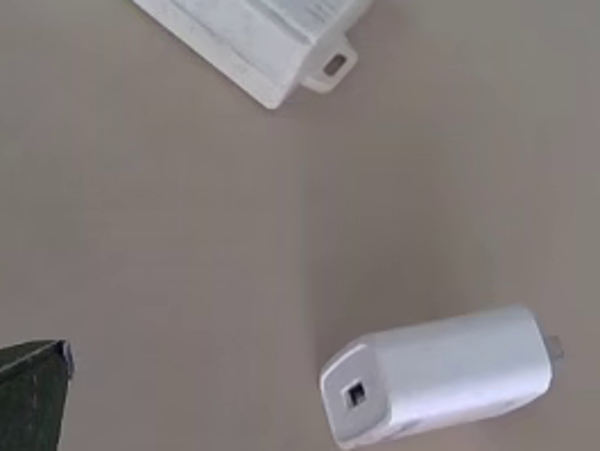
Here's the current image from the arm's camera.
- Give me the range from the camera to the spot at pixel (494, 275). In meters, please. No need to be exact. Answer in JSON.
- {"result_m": 0.27}
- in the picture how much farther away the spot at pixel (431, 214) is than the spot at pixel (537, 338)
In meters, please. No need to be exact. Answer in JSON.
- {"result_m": 0.05}
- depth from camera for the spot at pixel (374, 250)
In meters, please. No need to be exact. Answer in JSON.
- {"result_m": 0.26}
